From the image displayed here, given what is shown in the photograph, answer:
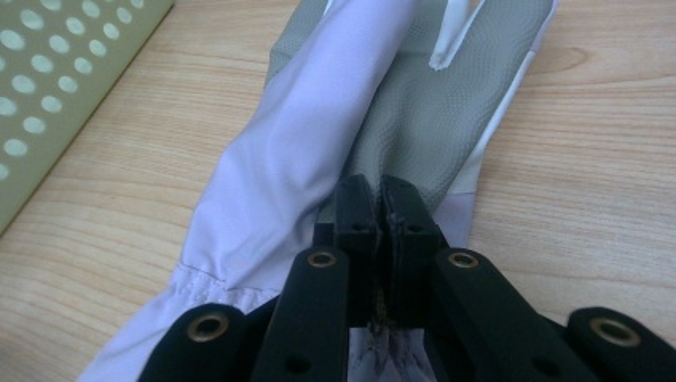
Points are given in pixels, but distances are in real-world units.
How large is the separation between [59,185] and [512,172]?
23.2 centimetres

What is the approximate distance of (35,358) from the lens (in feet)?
0.478

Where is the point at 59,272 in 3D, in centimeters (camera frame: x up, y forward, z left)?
(-4.0, 16.4, 13.3)

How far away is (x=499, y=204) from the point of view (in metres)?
0.127

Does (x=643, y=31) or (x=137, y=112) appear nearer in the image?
(x=643, y=31)

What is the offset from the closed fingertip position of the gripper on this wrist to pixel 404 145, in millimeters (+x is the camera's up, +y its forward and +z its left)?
(22, 5, -14)

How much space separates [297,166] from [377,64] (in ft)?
0.130

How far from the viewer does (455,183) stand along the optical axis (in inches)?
4.42

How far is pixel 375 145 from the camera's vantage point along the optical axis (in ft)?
0.364

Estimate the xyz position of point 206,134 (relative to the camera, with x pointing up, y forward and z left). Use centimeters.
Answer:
(3.0, 18.4, 7.0)

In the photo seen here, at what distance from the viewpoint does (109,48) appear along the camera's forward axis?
0.714ft

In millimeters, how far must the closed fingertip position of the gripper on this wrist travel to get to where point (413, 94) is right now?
46

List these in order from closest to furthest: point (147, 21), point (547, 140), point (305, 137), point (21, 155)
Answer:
point (305, 137)
point (547, 140)
point (21, 155)
point (147, 21)

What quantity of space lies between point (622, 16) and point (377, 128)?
13.2 centimetres

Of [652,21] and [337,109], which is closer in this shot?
[337,109]

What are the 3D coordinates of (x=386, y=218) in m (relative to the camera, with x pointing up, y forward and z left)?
(-0.007, 0.085, -0.012)

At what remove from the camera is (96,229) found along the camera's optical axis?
172 millimetres

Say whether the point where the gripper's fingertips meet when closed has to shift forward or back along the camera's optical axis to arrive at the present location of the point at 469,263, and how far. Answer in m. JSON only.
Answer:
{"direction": "back", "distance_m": 0.041}

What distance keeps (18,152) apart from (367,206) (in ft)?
0.671

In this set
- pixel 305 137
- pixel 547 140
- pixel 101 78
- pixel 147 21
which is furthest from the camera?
pixel 147 21

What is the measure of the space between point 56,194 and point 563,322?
24.4cm

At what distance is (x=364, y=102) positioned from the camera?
104 millimetres

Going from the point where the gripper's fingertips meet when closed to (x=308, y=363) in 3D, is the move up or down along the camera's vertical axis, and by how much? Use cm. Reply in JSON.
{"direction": "down", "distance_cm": 1.8}

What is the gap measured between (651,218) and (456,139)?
0.069m

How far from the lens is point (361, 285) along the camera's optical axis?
0.255 feet

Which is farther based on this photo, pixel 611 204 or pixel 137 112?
pixel 137 112

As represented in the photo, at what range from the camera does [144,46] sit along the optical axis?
240 mm
